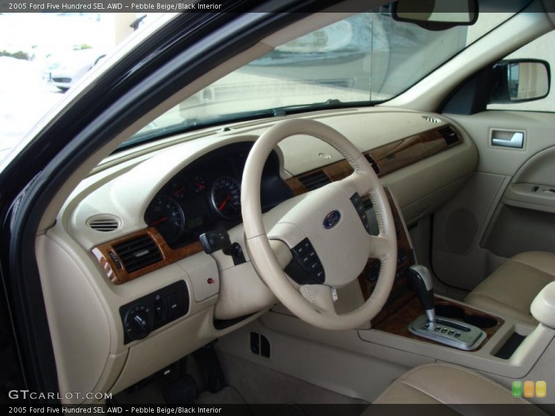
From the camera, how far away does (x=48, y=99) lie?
1.69 metres

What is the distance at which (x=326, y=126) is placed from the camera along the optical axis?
1581mm

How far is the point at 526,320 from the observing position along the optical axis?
6.89ft

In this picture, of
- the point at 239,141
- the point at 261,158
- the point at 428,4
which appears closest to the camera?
the point at 261,158

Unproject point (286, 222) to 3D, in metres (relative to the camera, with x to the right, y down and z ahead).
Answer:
(0.02, 0.04, 1.47)

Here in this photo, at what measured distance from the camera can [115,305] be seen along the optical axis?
142cm

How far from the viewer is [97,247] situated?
144cm

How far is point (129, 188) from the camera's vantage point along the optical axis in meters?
1.60

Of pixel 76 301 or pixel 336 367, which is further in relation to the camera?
pixel 336 367

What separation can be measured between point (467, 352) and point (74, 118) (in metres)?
1.37

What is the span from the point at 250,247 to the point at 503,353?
3.24 ft

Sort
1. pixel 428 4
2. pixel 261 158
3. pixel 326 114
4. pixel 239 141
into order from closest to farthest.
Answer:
1. pixel 261 158
2. pixel 239 141
3. pixel 428 4
4. pixel 326 114

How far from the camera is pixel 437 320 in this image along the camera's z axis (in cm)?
196

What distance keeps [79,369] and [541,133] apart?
2557 millimetres

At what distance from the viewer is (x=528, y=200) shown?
2.94 metres

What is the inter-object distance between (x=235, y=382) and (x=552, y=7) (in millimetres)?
2270

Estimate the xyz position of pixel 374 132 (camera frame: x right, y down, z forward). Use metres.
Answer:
(0.49, -0.38, 2.77)

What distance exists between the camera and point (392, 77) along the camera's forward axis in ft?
12.4

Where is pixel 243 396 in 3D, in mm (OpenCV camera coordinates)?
(-143, 798, 2314)

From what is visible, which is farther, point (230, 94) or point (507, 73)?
point (507, 73)

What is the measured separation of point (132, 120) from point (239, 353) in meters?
1.46

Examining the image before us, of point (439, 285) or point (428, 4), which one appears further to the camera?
point (439, 285)

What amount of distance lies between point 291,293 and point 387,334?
0.68m
